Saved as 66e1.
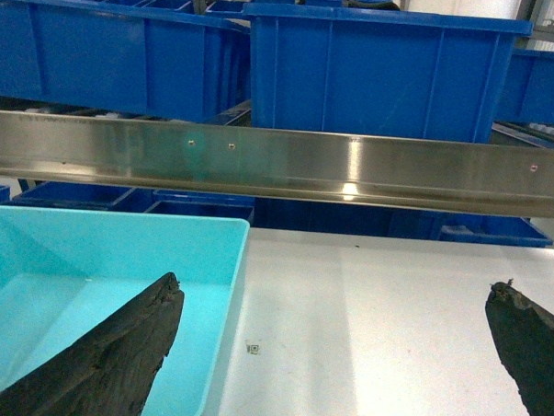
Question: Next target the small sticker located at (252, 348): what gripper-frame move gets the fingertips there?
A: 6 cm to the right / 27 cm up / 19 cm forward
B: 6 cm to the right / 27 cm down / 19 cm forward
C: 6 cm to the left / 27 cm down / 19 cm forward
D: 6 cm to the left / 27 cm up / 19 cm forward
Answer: C: 6 cm to the left / 27 cm down / 19 cm forward

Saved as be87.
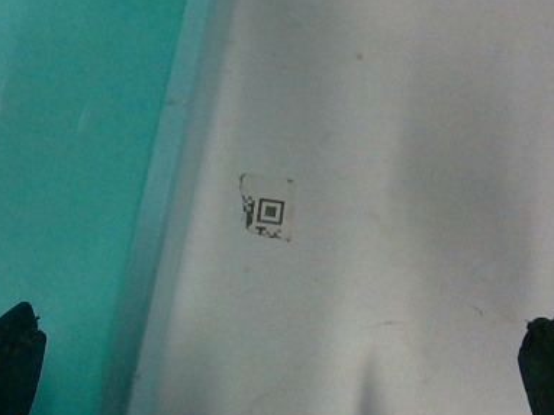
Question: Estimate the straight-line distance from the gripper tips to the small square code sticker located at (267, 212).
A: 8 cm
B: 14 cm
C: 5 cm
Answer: A: 8 cm

